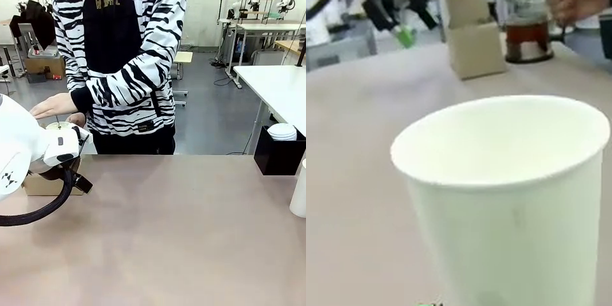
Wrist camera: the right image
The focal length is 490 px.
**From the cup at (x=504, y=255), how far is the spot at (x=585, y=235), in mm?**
roughly 34 millimeters

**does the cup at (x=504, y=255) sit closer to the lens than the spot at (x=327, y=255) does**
yes

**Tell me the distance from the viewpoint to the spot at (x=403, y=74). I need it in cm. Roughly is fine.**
roughly 99 centimeters

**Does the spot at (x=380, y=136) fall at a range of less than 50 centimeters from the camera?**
no

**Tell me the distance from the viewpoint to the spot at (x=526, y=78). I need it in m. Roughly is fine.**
roughly 0.84 meters

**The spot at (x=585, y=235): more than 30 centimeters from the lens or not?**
no

